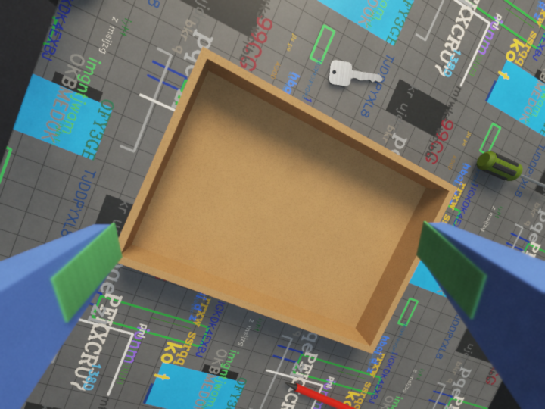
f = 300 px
Q1. Work out how far the key located at column 347, row 74 is from the screwdriver located at column 502, row 167. [mm]
A1. My estimate is 189 mm.

Q2. How far from the pen located at column 319, row 396 is the tray located at column 280, row 208? [mm]
A2. Around 216 mm.

Q3. What's the z-distance of the pen located at column 319, row 396 from the camera? [mm]
A3. Roughly 328 mm from the viewpoint.

Q4. Estimate the camera's range to the tray located at column 280, row 208. [mm]
A4. About 292 mm from the camera.

Q5. Give me the depth of the screwdriver located at column 502, row 167. [mm]
A5. It's roughly 309 mm from the lens.

Q6. What's the z-distance of the key located at column 347, row 74 from the camera? [mm]
A6. Maybe 284 mm.

